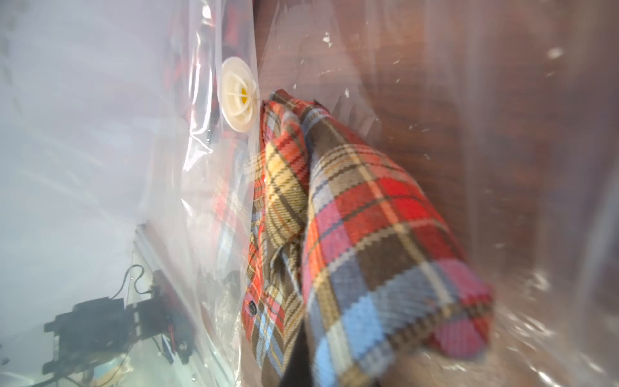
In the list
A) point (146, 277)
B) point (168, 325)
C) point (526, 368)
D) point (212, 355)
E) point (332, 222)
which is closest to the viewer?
point (332, 222)

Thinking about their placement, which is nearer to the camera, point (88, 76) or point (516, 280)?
point (516, 280)

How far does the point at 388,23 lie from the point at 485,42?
80 millimetres

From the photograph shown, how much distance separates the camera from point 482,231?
0.14m

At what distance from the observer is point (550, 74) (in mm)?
124

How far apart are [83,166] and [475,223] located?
713mm

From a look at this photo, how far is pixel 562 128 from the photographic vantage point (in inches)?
4.67

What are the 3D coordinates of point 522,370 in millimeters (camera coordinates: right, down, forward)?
(122, 96, 124)

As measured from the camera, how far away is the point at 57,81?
42.8cm

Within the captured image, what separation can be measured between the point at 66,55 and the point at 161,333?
1.763 ft

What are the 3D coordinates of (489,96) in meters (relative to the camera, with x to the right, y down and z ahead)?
(0.115, -0.058, 0.140)

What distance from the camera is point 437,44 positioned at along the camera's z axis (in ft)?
0.53

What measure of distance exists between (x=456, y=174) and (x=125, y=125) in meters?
0.67

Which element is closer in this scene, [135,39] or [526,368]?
[526,368]

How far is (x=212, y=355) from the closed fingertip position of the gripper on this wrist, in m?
0.32

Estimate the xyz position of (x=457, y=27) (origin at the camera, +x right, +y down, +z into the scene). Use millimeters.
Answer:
(105, -110, 155)

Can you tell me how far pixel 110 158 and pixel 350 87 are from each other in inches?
23.61

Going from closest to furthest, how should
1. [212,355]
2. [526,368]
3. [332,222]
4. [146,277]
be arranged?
[332,222] → [526,368] → [212,355] → [146,277]

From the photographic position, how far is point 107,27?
0.46 metres

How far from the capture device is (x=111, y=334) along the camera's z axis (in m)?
0.37

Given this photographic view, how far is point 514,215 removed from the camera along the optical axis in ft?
0.42

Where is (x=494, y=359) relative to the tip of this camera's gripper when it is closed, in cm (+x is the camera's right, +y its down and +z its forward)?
(11.1, 4.5, 3.7)

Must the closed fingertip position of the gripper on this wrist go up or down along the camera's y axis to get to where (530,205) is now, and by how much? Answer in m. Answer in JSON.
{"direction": "up", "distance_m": 0.043}

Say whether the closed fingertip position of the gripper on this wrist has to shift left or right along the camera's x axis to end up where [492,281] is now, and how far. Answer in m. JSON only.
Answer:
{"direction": "right", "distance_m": 0.112}

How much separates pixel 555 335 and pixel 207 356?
0.40m

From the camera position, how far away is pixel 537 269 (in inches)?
4.83

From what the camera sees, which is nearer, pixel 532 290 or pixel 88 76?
pixel 532 290
